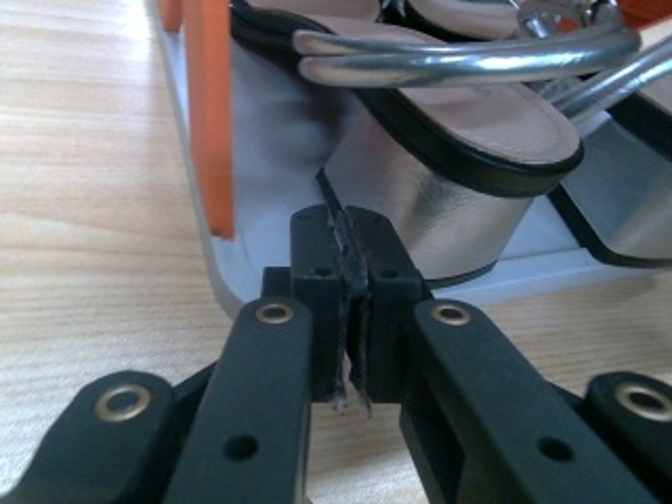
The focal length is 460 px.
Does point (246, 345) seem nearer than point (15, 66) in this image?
Yes

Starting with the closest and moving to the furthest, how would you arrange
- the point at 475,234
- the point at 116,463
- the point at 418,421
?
the point at 116,463 → the point at 418,421 → the point at 475,234

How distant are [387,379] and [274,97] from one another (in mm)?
136

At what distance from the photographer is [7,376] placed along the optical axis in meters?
0.10

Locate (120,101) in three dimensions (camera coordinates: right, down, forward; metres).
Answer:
(-0.083, -0.058, 0.169)

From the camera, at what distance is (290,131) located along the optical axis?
0.17m

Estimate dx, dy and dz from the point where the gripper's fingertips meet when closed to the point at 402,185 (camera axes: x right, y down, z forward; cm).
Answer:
(2.0, -1.3, 1.4)

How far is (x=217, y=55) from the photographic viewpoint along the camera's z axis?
0.376ft

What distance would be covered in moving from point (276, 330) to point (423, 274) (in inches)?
3.01

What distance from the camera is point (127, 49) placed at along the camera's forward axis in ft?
0.62

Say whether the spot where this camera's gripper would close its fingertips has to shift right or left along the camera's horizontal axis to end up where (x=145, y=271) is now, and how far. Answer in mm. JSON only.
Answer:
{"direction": "left", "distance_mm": 54}

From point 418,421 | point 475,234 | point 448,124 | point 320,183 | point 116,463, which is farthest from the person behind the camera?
point 320,183

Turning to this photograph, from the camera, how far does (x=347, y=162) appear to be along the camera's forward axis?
0.424 ft

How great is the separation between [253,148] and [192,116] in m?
0.03

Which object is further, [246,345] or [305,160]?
[305,160]

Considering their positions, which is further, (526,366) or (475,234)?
(475,234)

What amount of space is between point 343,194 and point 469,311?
6.6cm

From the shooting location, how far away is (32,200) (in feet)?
0.44

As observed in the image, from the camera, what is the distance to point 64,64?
172mm

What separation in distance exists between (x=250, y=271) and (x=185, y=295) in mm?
21

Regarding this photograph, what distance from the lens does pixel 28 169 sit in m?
0.14

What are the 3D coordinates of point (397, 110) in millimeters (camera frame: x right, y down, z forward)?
(15, -34, 109)

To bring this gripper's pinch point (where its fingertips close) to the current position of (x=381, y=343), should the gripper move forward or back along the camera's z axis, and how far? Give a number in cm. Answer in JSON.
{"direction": "back", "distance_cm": 2.6}

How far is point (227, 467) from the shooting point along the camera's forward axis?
4.6 cm

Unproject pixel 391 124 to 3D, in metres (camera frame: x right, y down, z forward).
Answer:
(0.013, -0.031, 0.111)

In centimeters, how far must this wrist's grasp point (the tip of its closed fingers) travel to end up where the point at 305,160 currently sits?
6.6
